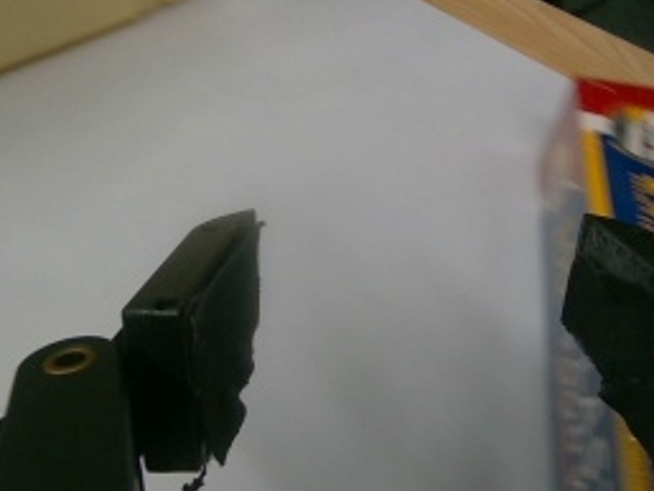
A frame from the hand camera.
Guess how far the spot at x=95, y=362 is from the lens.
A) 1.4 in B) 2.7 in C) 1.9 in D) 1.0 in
B
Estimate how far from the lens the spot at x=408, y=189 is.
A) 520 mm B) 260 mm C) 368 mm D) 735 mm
B
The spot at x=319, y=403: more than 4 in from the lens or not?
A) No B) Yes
B
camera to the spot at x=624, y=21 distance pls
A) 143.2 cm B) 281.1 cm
A
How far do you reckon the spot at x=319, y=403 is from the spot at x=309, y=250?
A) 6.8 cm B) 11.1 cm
A
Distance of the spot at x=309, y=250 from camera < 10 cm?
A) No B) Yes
A
